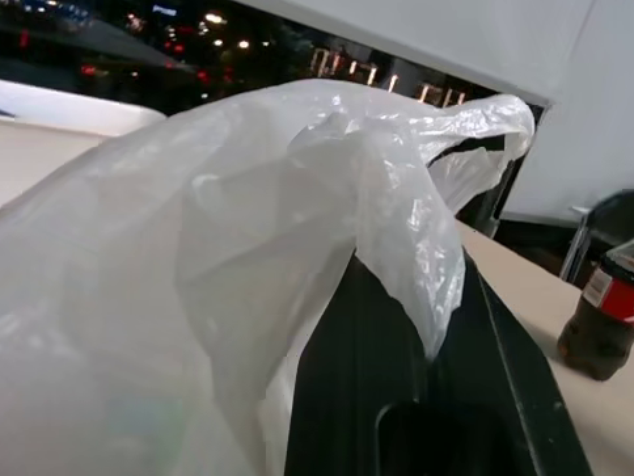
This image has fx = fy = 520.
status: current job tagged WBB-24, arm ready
need distance pixel (618, 261) to pixel (376, 176)
Report lengths in cm. Round it. Number only.
44
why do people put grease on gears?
it cuts down friction and wear so the gears run smoothly and last longer.
Need depth of pixel (618, 261) from the camera. Report lengths in cm. Round it. Number only.
43
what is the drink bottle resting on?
it's on the light-coloured table.
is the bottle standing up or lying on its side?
it's standing upright.
Which is nearer to the camera, would you say: pixel (376, 176) or pixel (473, 135)?
pixel (376, 176)
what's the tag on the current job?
WBB-24
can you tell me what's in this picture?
a black gripper is up against a crinkly white plastic bag on a light table, with a dark drink bottle off to the right and night-time lights outside a window.
Which is closer: the cola bottle at pixel (612, 314), pixel (375, 278)?
pixel (375, 278)
